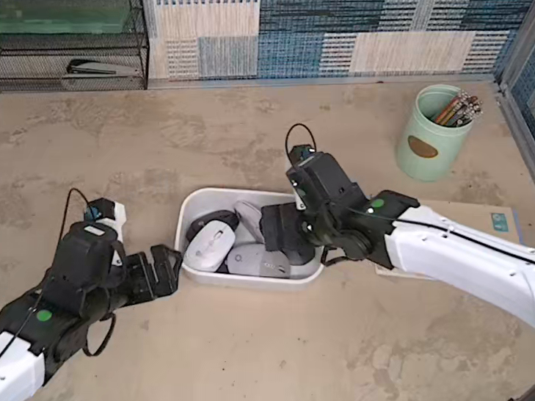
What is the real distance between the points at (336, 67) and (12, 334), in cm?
90.6
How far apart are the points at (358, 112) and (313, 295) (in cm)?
43.9
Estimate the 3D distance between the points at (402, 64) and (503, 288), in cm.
81.6
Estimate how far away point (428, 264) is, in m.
0.575
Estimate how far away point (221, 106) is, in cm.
119.2
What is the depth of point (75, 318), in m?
0.598
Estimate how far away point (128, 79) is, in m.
1.094
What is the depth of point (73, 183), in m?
1.067
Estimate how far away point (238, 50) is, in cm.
121.0
